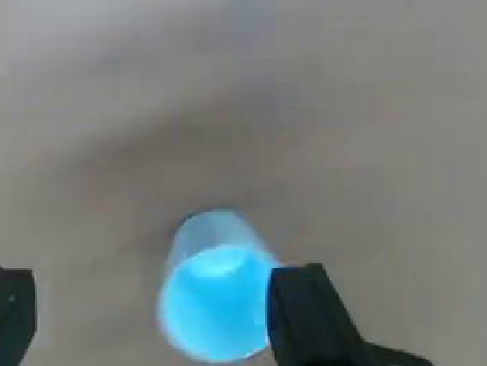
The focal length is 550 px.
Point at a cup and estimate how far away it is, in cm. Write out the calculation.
Position in the image: (212, 296)
Opposite edges: (207, 362), (226, 209)
Size in the image = sqrt((226 - 207)^2 + (362 - 209)^2) = 154 px
True size ≈ 10.4 cm
Depth = focal length * true size / size in the image = 550 * 10.4 / 154 = 37.1 cm
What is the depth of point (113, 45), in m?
0.374
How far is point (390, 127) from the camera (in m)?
0.398
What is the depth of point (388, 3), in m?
0.382
